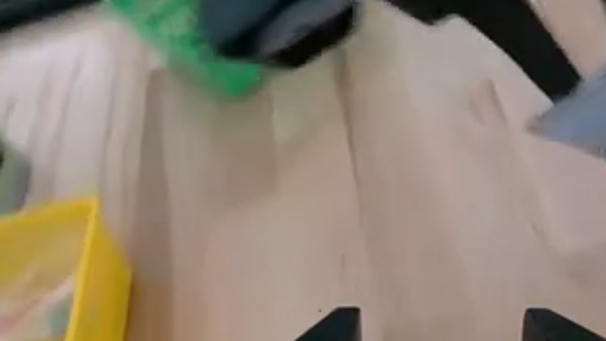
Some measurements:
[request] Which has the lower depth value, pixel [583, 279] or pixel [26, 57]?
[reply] pixel [583, 279]
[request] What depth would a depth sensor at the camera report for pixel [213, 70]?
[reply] about 41.6 cm
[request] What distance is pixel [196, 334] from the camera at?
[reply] about 32.9 cm
